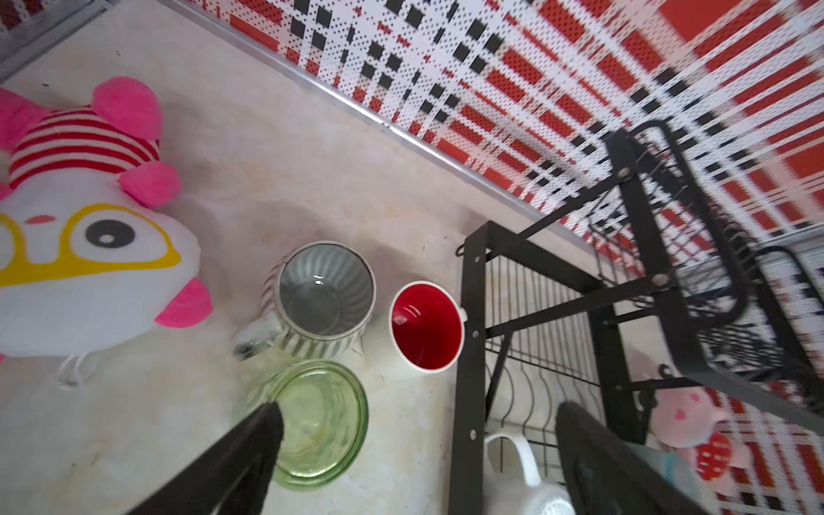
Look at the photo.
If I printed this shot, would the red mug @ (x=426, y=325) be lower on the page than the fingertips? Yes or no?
No

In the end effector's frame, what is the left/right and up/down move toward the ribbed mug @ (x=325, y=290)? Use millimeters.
94 millimeters to the left, then 79 millimeters down

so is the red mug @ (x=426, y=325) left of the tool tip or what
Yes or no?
No

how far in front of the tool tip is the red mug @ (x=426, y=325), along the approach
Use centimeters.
20.0 centimeters

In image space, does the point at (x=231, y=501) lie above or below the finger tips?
Below

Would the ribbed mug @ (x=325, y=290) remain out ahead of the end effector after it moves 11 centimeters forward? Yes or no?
Yes

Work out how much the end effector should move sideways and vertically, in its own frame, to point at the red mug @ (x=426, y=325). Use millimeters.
12 millimeters to the right, then 130 millimeters down

